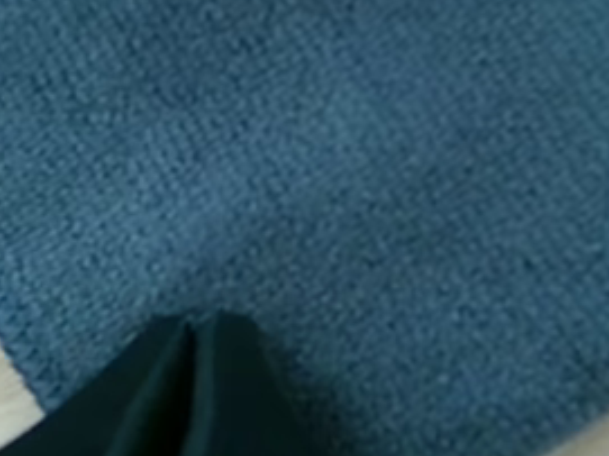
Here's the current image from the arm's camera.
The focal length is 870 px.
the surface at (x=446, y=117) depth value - 0.11 meters.
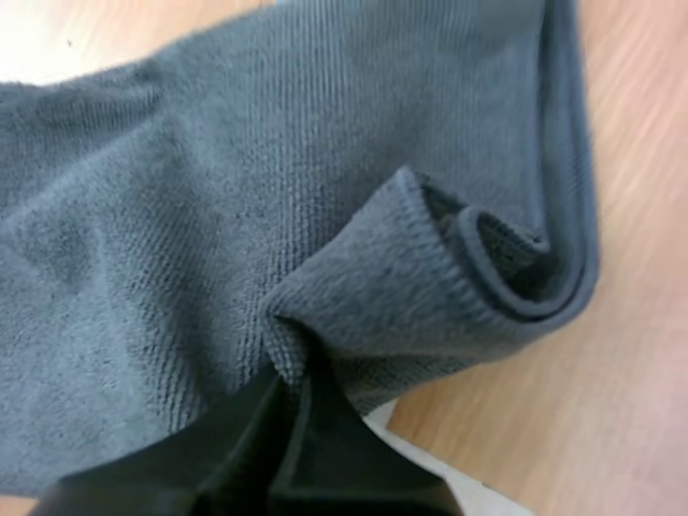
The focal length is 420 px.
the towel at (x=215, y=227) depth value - 0.16 meters.
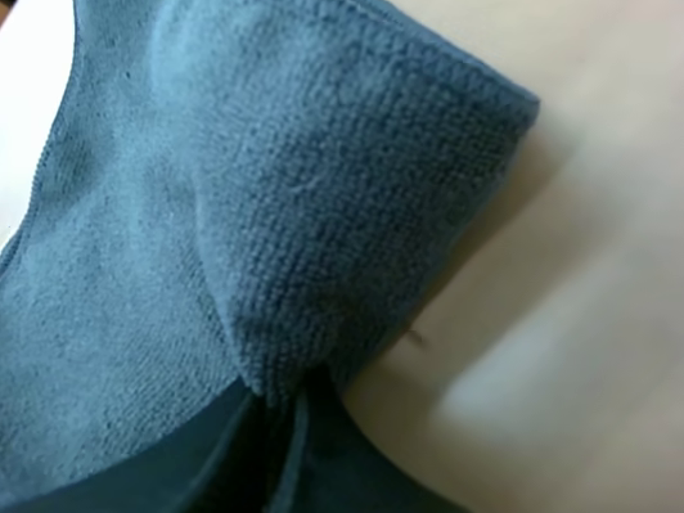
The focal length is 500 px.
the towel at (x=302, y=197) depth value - 0.10 meters.
